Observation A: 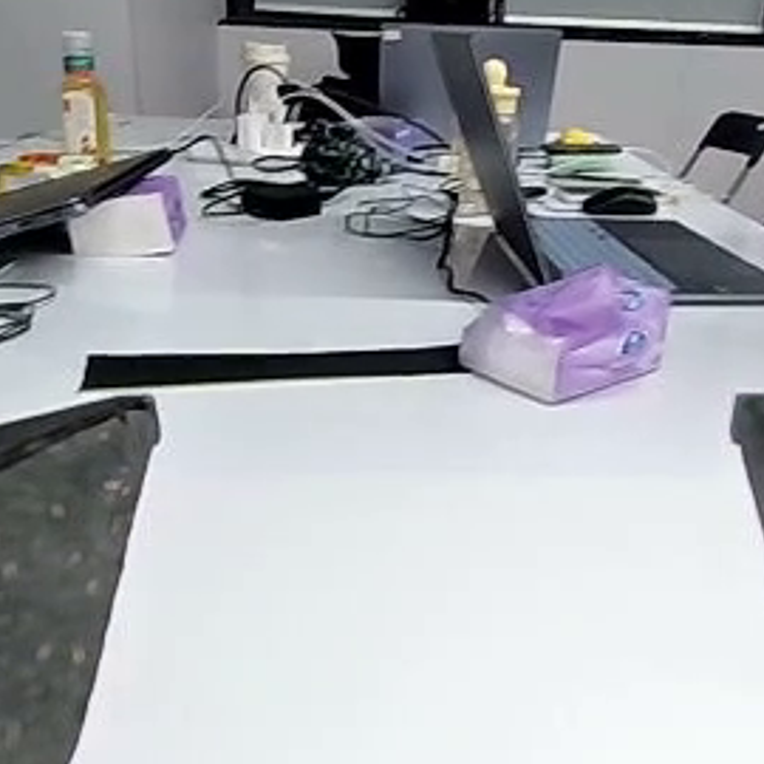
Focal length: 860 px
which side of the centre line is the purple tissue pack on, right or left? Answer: Right.
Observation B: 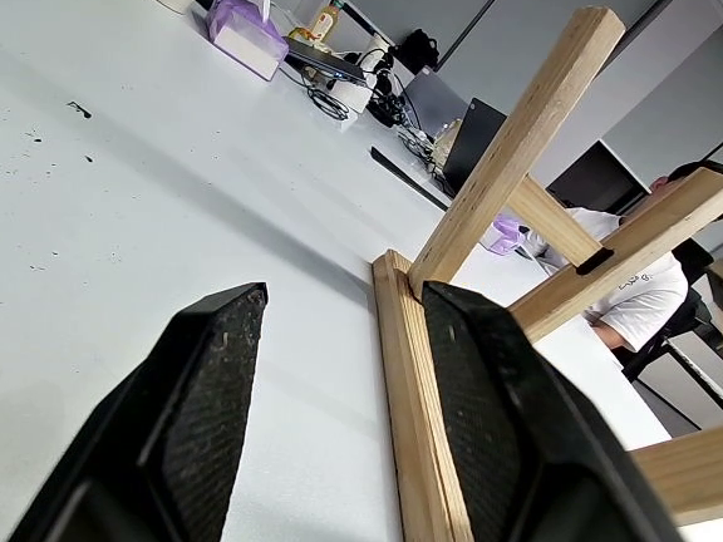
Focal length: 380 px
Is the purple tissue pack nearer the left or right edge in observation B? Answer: Left.
